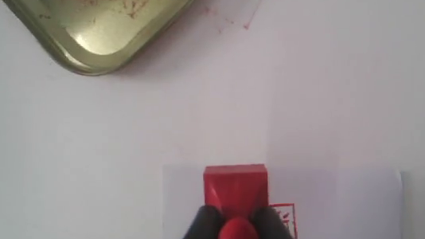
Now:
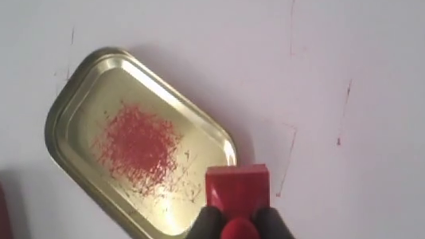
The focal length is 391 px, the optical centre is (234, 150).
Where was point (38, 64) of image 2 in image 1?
out of view
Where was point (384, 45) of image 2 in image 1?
out of view
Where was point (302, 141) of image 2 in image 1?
out of view
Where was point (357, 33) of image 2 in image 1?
out of view
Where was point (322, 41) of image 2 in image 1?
out of view
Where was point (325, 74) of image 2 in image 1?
out of view
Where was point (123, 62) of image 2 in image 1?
out of view
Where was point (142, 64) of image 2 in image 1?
out of view
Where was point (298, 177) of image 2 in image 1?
[274, 7]
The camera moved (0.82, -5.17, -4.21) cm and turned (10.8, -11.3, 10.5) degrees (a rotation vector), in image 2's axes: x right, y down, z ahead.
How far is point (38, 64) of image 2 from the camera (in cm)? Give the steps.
Match in image 1: out of view, so can't triangulate
Depth by eye ≈ 29.7 cm
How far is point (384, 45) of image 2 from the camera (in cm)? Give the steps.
Match in image 1: out of view, so can't triangulate
Depth by eye ≈ 22.1 cm
